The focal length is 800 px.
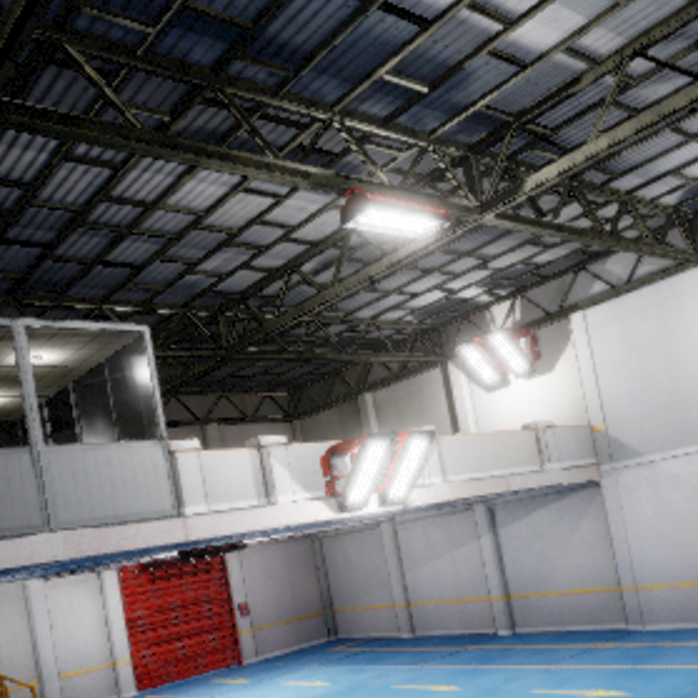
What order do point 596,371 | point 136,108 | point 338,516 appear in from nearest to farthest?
point 136,108 < point 338,516 < point 596,371

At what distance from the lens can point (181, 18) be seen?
371 inches

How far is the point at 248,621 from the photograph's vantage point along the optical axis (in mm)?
25094

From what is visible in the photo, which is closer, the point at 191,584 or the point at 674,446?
the point at 674,446

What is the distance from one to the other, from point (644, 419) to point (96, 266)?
41.4 ft

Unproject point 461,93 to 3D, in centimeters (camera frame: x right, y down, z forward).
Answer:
(155, -336, 1200)

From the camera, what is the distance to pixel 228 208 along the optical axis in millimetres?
14088

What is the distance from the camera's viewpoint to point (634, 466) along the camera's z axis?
19.1 m

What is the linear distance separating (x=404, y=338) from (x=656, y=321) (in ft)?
26.6

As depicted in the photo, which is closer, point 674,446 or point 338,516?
point 338,516

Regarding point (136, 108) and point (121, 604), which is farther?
point (121, 604)

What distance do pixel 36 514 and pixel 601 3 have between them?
9.60m

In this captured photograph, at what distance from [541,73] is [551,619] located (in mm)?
14338

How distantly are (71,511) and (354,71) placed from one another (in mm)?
6900

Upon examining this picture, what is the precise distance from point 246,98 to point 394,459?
283 inches

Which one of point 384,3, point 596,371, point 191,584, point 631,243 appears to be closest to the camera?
point 384,3

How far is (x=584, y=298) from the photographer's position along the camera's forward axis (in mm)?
20497

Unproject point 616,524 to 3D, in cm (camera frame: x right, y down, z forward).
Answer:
(658, 440, 1927)

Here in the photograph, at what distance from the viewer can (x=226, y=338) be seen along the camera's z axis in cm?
1871

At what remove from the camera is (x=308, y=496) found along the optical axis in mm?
13704

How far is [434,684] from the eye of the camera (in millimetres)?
16262

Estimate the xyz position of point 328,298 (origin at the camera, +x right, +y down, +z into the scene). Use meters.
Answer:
(-0.39, -0.81, 15.88)

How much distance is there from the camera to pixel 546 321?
21.2 m
